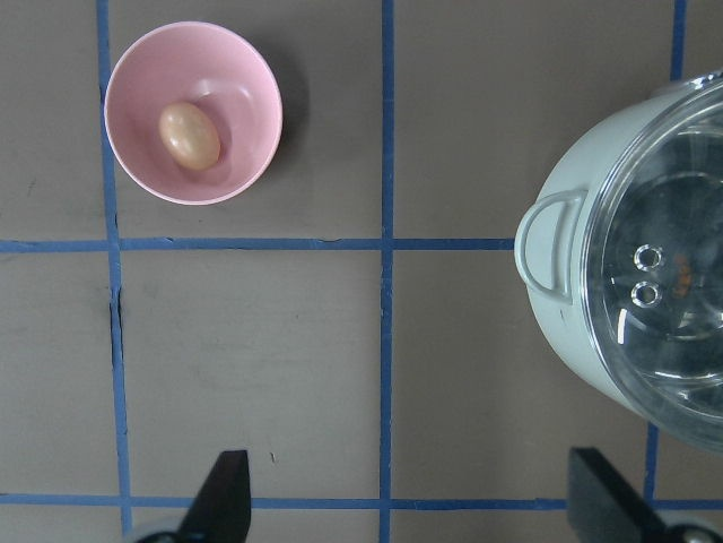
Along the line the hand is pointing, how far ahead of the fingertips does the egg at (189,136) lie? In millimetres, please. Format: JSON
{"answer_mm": 268}

